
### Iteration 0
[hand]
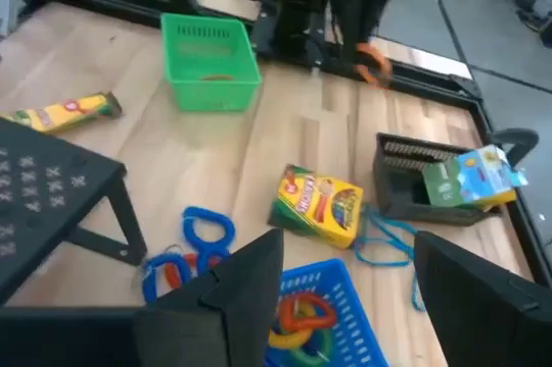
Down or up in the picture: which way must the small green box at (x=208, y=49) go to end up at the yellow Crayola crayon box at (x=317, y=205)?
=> down

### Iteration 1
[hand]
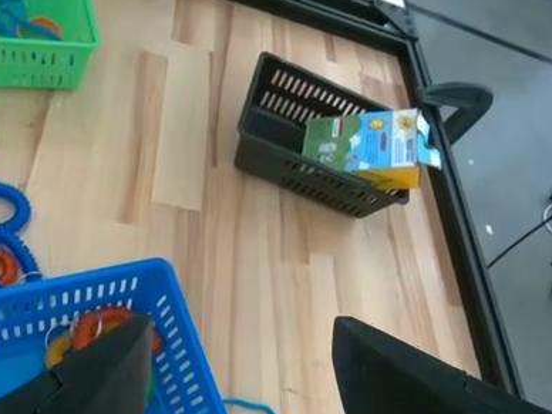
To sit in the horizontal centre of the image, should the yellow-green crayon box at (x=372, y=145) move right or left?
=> left
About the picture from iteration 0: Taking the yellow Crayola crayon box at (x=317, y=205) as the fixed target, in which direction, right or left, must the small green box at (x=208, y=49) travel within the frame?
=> right
